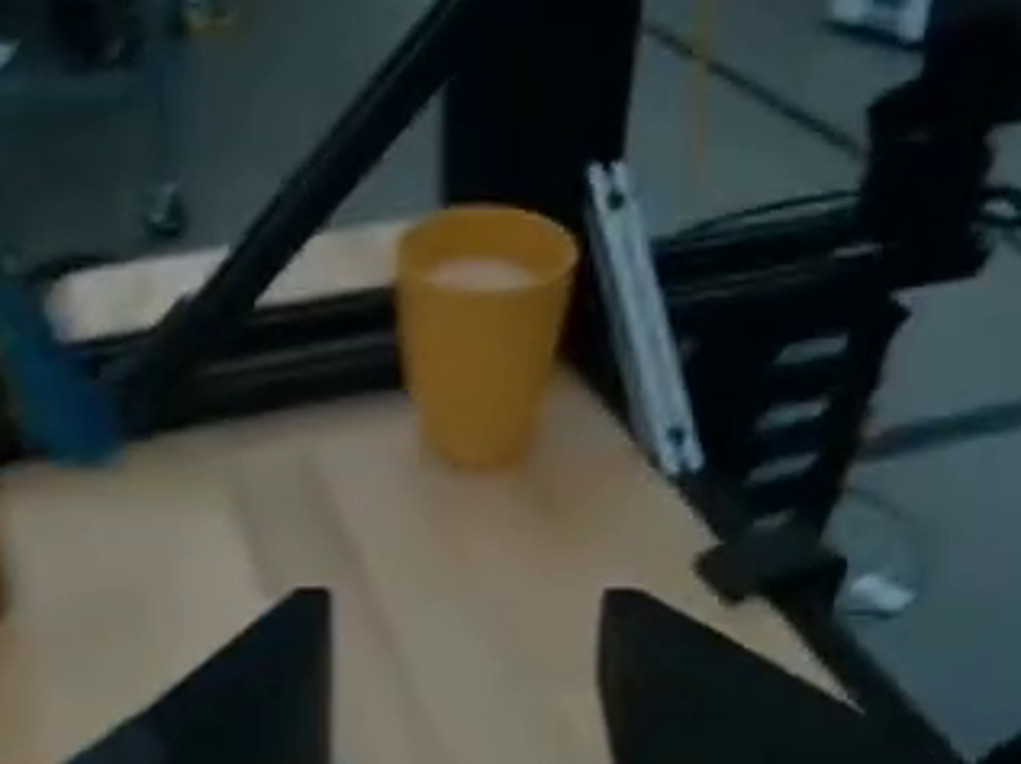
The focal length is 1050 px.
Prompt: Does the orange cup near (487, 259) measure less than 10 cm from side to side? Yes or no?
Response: yes

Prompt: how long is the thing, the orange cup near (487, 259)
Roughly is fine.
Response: Probably 12 cm.

